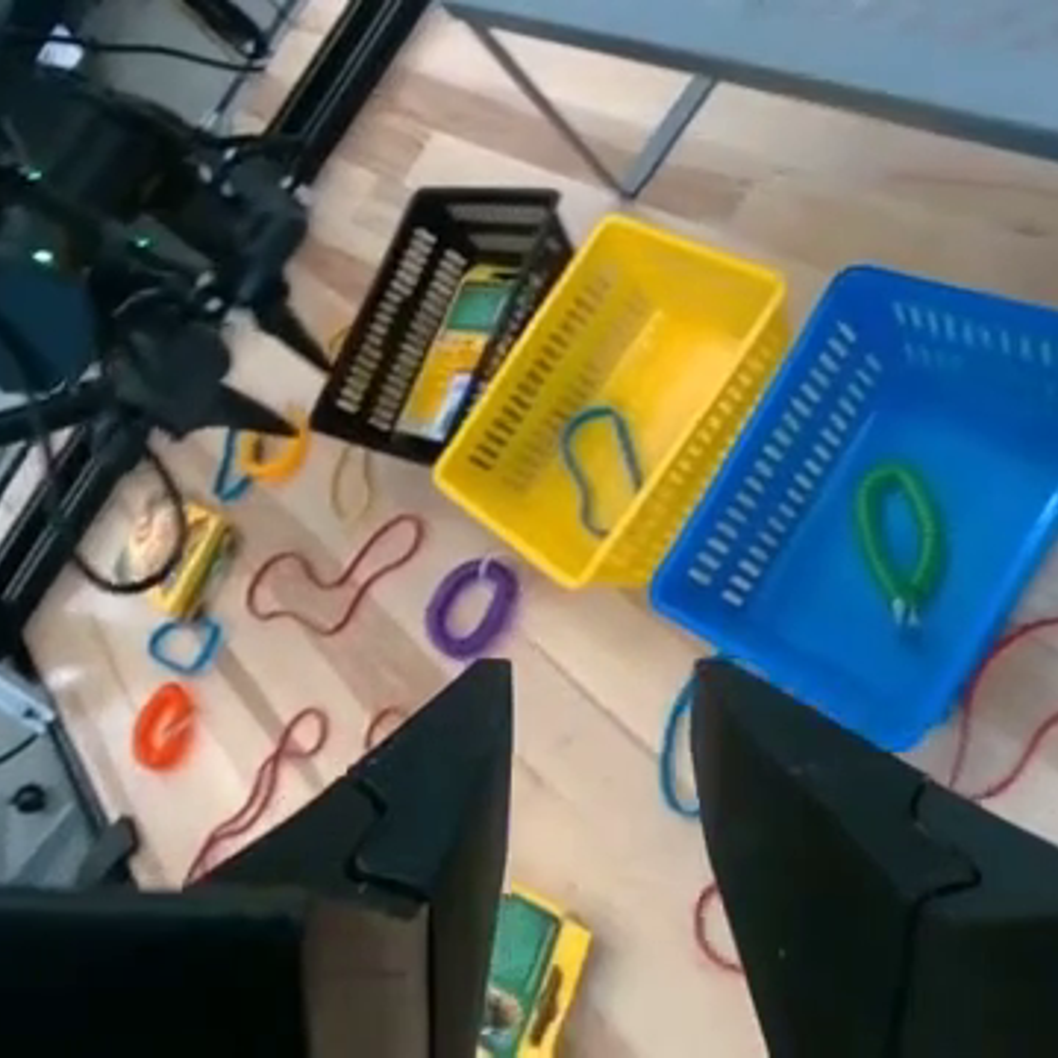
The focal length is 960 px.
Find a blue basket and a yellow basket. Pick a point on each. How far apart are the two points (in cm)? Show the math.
Blue basket: at (965, 383), depth ≈ 37.4 cm
Yellow basket: at (659, 333), depth ≈ 47.7 cm
Gap in the image plane ≈ 11.2 cm
Depth gap = 47.7 − 37.4 = 10.3 cm
Straight-line distance = √(gap in the image plane² + depth gap²) = √(11.2² + 10.3²) = 15.2 cm
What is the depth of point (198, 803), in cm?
57.0
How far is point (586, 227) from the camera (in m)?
0.538
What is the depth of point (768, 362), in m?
0.400
